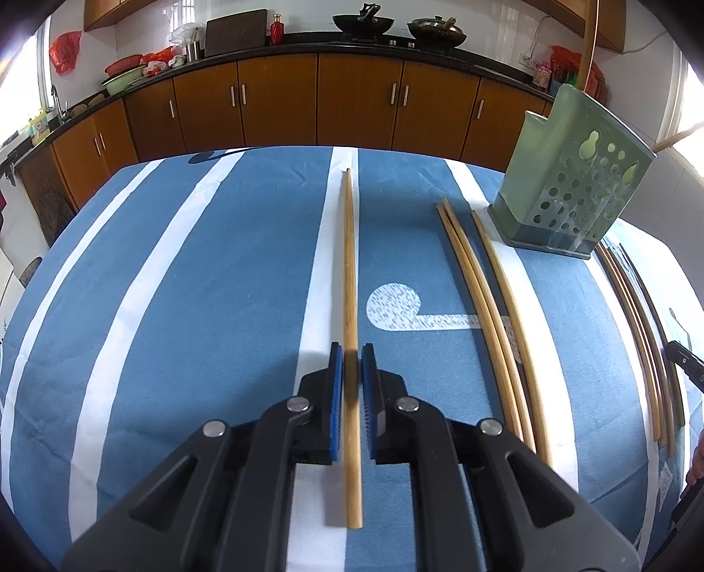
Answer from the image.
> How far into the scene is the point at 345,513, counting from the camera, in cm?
8.3
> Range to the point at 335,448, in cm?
6.2
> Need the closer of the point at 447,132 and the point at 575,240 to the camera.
point at 575,240
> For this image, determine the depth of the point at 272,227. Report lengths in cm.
18.8
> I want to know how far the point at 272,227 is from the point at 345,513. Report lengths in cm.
18.2
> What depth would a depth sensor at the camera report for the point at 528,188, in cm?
16.5
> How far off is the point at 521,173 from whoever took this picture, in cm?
17.2
